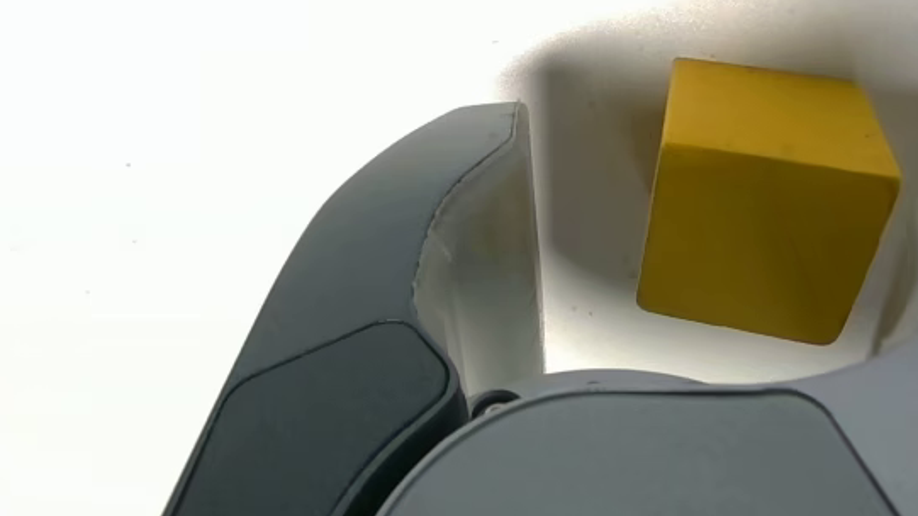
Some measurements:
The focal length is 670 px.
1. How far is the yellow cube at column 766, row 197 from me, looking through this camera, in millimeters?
114 millimeters
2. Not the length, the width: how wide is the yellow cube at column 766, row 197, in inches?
1.5 inches
